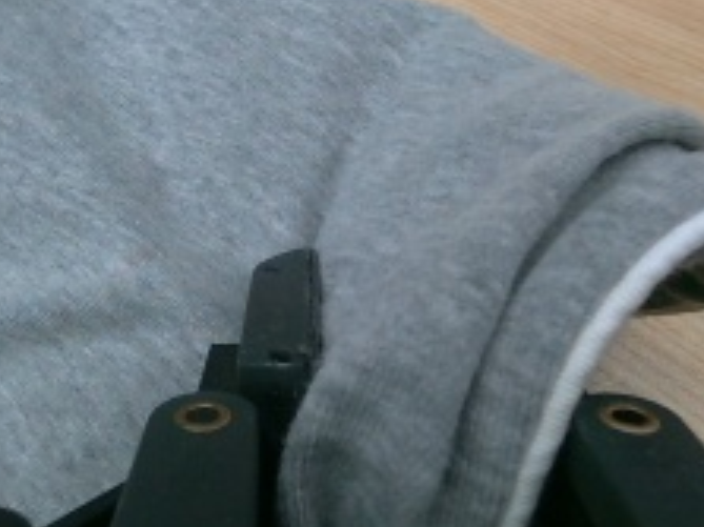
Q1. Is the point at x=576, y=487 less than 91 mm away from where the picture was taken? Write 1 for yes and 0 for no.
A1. 1

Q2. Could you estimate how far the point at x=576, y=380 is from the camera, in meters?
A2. 0.070 m

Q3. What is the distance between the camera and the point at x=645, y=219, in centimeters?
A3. 7.4 cm

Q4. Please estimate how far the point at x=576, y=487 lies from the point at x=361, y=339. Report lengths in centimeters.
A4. 2.6 cm

